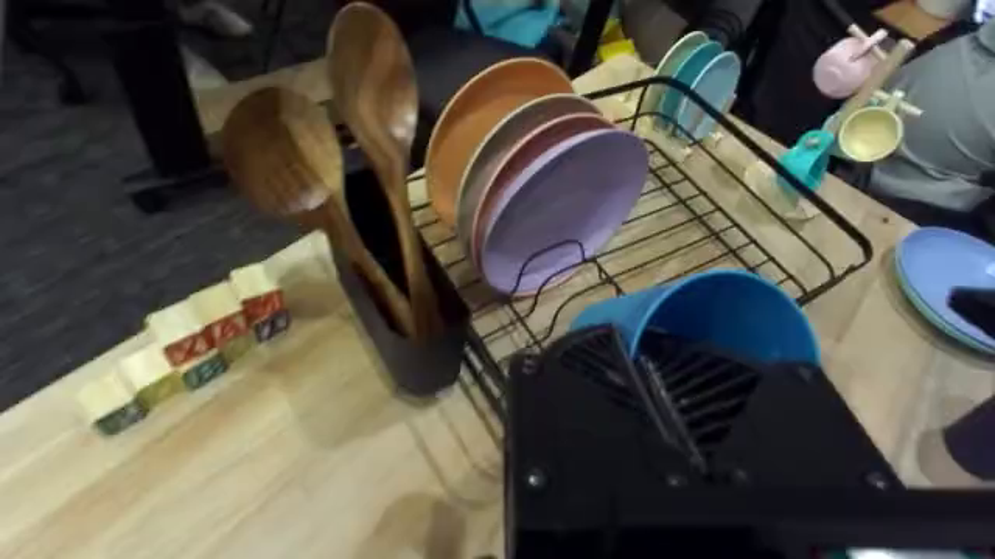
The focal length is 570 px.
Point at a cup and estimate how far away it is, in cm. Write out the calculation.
Pixel: (872, 131)
Opposite edges: (864, 107), (887, 155)
Apparent span = sqrt((887 - 864)**2 + (155 - 107)**2) = 53 px
Actual span ~ 6.0 cm
Distance = focal length * actual span / apparent span = 570 * 6.0 / 53 = 64.5 cm
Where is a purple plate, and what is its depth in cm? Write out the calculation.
Pixel: (565, 202)
Opposite edges: (486, 280), (638, 138)
Apparent span = sqrt((638 - 486)**2 + (280 - 138)**2) = 208 px
Actual span ~ 17.3 cm
Distance = focal length * actual span / apparent span = 570 * 17.3 / 208 = 47.4 cm
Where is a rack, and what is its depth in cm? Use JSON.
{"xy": [681, 235], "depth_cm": 63.8}
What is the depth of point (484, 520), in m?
0.417
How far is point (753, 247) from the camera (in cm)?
64.6
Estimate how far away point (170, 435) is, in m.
0.417
